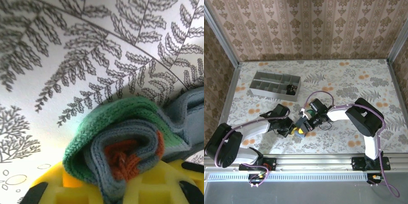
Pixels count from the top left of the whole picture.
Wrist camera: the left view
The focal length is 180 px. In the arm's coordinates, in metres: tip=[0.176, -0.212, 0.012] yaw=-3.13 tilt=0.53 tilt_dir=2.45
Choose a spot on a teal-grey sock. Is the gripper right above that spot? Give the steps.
Teal-grey sock: pixel (119, 145)
Where the gripper would land: (106, 147)
Offset right in the picture: about 0.000 m
Offset up in the picture: about 0.026 m
Picture right, in the arm's axes = (cos(yaw), sin(yaw)) = (cos(-3.13), sin(-3.13)) = (-1.000, -0.012)
Picture up, in the arm's axes = (-sin(yaw), cos(yaw)) = (0.012, -1.000)
Move = offset right * picture right + offset up * picture up = 0.000 * (-1.000, -0.012) + 0.026 * (0.012, -1.000) = (0.000, -0.026) m
Target = tip + move = (0.176, -0.212) + (0.000, -0.026) = (0.176, -0.238) m
Length of the move = sqrt(0.000^2 + (-0.026)^2) = 0.026 m
Lined up (within 0.02 m)? 0.026 >= 0.02, so no
